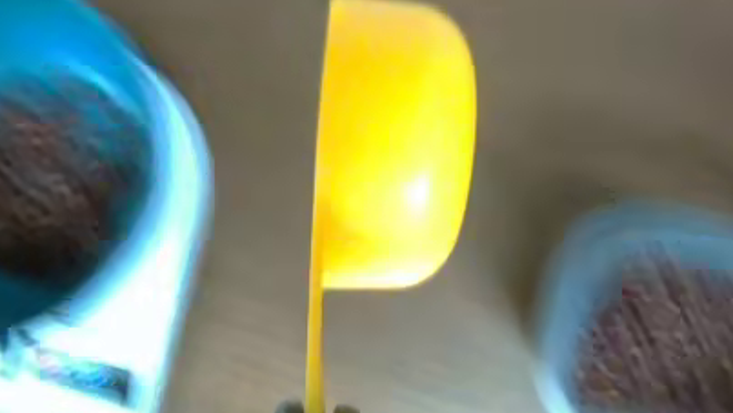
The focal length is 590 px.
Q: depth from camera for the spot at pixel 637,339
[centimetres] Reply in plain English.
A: Looking through the camera, the spot at pixel 637,339 is about 31.6 cm away.
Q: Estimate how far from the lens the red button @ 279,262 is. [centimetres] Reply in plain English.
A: This image doesn't seem to have a red button in it.
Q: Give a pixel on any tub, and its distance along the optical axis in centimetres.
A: 704,344, 32.3 cm
